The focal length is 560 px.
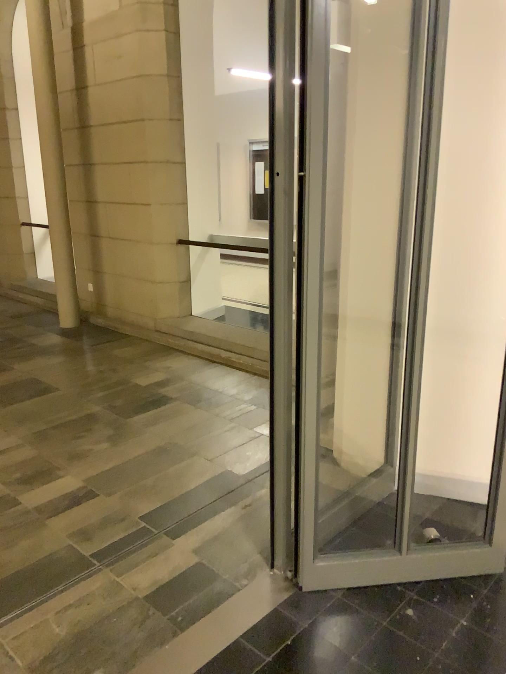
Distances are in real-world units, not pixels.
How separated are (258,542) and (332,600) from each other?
44 centimetres

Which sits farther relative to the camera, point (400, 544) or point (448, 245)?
point (400, 544)

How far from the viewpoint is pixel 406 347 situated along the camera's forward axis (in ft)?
6.43

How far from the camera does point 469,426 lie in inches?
91.3

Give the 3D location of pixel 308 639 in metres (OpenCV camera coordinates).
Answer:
(0.19, 1.07, 1.93)

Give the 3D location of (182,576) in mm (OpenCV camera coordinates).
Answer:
(-281, 991, 2242)

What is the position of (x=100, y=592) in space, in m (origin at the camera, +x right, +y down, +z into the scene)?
(-0.59, 1.02, 2.16)

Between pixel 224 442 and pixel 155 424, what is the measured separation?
0.53 metres

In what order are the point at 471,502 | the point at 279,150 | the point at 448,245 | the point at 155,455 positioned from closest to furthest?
the point at 279,150, the point at 448,245, the point at 471,502, the point at 155,455

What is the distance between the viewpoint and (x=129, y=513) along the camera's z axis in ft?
8.76

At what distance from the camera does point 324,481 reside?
2.12 m

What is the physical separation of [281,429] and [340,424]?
213 mm

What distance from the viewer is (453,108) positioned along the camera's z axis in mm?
2041

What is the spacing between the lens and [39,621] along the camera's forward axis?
6.65 feet

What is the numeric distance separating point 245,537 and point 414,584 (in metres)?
0.73

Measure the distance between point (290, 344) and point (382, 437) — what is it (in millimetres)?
497

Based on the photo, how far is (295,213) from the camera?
6.05 ft

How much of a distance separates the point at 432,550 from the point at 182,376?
8.66 ft

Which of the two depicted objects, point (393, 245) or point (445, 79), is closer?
point (393, 245)

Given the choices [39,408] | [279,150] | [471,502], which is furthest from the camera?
[39,408]

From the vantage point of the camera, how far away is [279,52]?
68.0 inches

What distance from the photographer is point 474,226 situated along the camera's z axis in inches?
78.0

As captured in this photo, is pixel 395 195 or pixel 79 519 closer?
pixel 395 195
